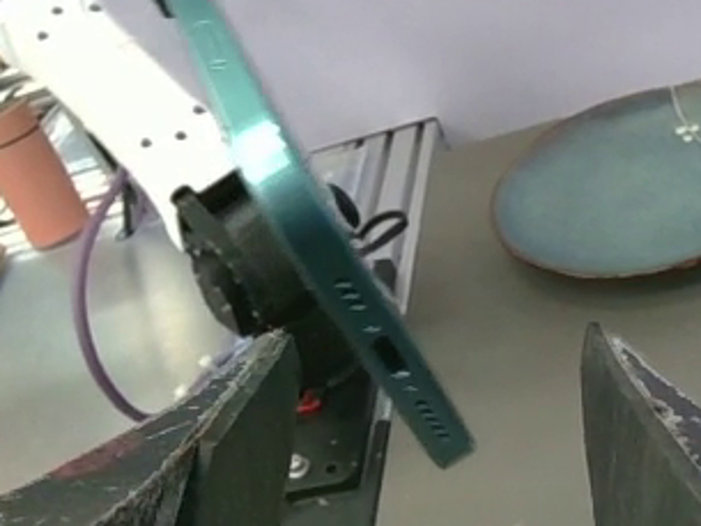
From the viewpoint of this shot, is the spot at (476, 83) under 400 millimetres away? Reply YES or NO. NO
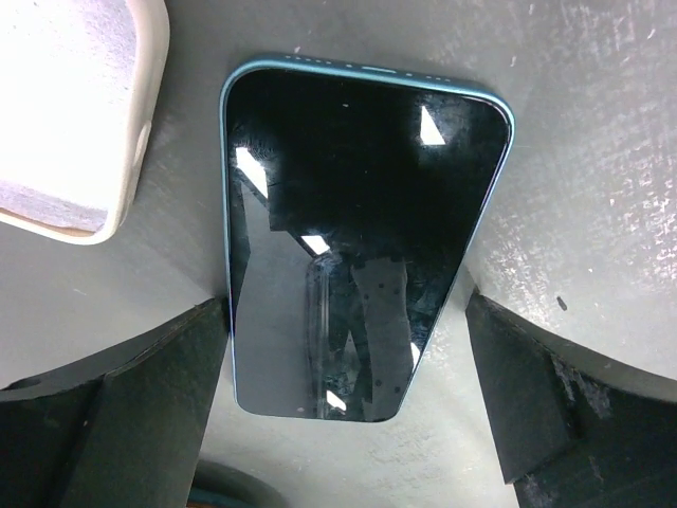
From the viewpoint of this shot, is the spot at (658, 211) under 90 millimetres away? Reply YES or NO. NO
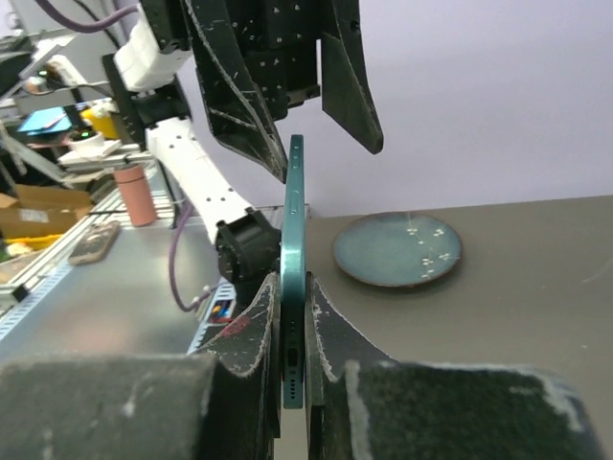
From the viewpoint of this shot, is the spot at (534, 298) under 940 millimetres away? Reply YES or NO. YES
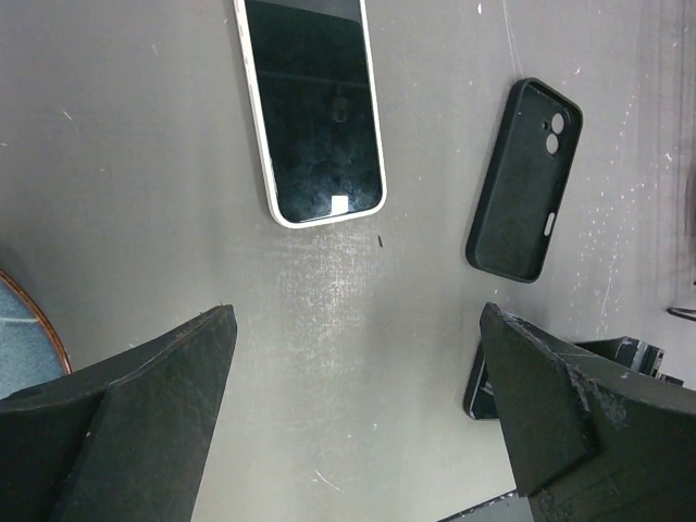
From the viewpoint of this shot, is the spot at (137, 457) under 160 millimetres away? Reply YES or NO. YES
